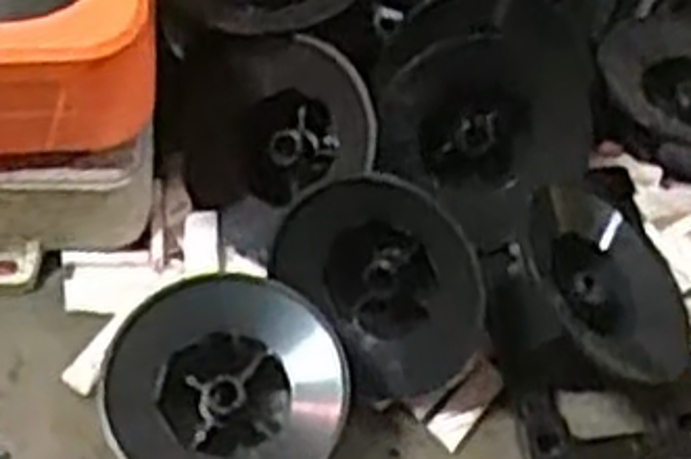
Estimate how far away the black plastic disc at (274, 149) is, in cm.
30.9
